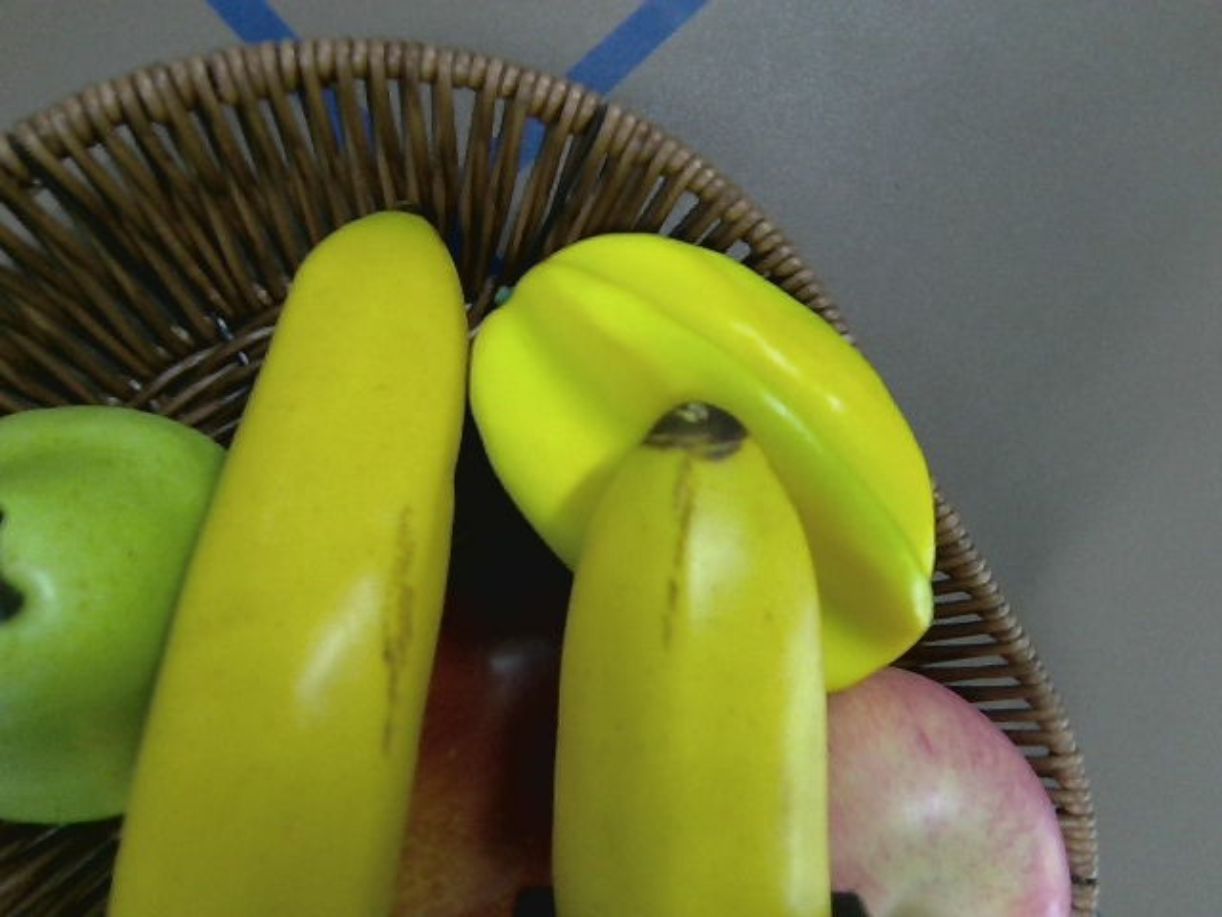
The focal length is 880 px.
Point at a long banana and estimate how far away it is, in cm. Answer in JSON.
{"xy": [277, 753], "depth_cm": 12.1}
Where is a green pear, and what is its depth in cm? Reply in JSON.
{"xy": [104, 486], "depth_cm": 13.8}
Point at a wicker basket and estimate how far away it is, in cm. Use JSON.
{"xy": [167, 195], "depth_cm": 17.9}
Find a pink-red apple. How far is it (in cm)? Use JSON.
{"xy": [944, 816], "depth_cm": 15.8}
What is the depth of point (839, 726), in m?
0.17
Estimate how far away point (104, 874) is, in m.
0.19
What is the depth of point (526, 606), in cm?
17.0
